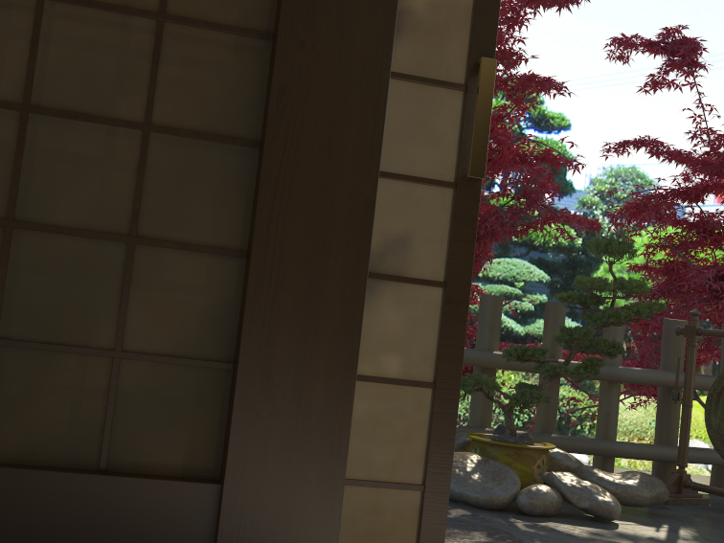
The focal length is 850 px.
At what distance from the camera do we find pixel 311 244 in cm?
183

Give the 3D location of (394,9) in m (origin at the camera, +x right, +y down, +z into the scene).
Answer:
(0.07, -0.59, 1.91)

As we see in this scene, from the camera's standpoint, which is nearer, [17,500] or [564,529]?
[17,500]

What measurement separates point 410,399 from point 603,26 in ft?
25.9

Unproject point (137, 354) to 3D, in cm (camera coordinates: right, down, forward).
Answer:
(-49, 18, 182)

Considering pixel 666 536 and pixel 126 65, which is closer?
pixel 126 65

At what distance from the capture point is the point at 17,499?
1705 mm

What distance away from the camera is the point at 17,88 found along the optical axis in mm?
1795

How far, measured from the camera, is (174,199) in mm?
1861

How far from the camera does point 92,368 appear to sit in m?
1.80

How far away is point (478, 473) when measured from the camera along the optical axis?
388cm

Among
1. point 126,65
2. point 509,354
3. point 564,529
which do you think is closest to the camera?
point 126,65

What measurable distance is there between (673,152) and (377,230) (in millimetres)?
4900

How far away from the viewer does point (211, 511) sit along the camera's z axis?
5.89 feet

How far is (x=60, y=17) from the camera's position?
5.99 feet

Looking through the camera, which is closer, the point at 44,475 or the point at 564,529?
the point at 44,475

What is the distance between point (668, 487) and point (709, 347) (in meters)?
2.38

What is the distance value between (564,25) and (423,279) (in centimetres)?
763

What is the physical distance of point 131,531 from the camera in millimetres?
1755

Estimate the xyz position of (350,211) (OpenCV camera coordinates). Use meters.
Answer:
(-0.03, -0.13, 1.86)

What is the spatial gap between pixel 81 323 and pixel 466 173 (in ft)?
3.24

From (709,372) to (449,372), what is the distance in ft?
24.2

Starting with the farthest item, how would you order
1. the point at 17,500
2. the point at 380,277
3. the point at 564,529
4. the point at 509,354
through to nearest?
the point at 509,354, the point at 564,529, the point at 380,277, the point at 17,500
